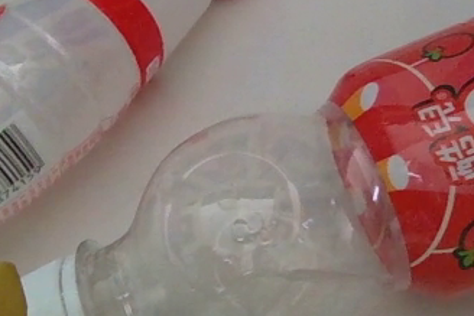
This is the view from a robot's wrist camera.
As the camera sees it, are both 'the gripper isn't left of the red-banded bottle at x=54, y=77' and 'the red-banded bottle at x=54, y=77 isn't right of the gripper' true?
yes
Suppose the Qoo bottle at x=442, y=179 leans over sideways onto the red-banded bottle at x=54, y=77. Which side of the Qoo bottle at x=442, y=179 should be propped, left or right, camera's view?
left
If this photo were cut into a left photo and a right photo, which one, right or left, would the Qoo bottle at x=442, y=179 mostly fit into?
right
